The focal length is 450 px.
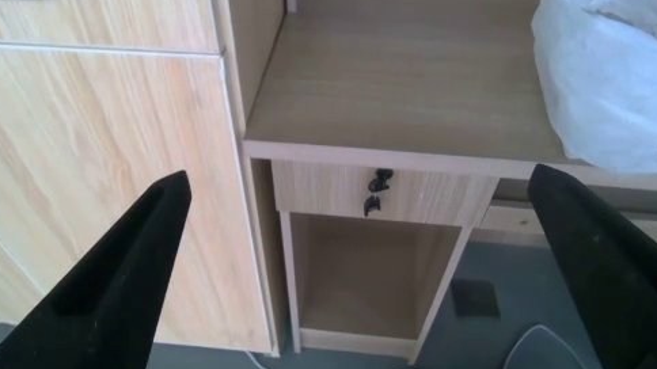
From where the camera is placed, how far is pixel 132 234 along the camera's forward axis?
3.94 inches

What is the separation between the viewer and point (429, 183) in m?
0.536

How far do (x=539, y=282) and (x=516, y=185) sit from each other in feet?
2.086

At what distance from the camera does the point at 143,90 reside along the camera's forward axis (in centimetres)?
44.8

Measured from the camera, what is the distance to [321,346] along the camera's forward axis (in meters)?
0.955

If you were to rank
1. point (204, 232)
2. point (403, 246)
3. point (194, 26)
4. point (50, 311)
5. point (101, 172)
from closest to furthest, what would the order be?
point (50, 311)
point (194, 26)
point (101, 172)
point (204, 232)
point (403, 246)

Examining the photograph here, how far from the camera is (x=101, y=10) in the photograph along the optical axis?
0.391 m

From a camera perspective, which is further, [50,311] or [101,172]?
[101,172]

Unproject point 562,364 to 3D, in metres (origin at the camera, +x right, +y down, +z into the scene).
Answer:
(0.514, 0.396, 0.963)

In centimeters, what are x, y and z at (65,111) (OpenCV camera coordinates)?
(-28.5, -7.8, 47.0)

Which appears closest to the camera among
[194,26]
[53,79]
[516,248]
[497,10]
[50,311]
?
[50,311]

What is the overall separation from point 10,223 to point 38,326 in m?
0.672

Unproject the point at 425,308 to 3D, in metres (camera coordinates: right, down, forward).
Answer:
(0.179, 0.231, 0.813)

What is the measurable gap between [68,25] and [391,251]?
0.778 metres

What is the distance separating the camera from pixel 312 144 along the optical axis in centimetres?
49.3

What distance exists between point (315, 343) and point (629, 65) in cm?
75.8

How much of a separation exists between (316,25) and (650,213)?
521 mm

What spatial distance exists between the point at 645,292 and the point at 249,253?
590mm

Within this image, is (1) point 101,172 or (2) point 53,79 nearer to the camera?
(2) point 53,79

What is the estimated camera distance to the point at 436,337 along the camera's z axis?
99.4 cm

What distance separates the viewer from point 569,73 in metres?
0.461

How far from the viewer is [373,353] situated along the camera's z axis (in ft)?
3.132

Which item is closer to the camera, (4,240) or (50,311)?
(50,311)
